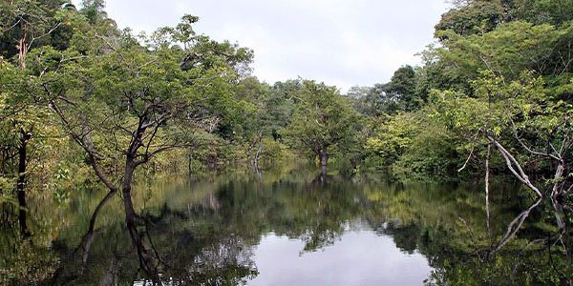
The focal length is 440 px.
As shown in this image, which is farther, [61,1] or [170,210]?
[61,1]

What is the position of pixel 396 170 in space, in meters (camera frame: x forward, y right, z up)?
(30.47, 7.64, -1.88)

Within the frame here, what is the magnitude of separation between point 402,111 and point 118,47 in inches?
1166

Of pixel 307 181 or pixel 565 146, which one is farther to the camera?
pixel 307 181

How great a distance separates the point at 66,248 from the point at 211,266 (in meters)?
3.95

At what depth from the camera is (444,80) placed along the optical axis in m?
33.3

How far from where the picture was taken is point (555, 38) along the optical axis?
734 inches

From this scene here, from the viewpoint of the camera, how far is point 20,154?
16688mm

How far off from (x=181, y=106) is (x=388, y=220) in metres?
8.18

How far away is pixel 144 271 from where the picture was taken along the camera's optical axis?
335 inches

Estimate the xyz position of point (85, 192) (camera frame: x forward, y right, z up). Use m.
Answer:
(22.88, -10.45, -2.56)

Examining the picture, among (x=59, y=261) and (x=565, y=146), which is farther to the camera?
(x=565, y=146)

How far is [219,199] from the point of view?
19.3 m

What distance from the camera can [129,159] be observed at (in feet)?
57.0

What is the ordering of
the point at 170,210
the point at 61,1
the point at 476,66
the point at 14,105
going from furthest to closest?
the point at 61,1, the point at 476,66, the point at 170,210, the point at 14,105

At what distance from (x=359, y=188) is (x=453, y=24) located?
76.4 feet

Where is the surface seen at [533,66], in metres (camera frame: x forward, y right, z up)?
(22.11, 12.40, 3.86)

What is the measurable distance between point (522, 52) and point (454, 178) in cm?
826

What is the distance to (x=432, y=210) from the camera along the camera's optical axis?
1521cm

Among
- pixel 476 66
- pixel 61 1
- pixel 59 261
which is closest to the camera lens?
pixel 59 261

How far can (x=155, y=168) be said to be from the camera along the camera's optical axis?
3050 cm

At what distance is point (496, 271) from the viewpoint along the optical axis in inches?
319

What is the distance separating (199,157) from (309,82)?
12.9 meters
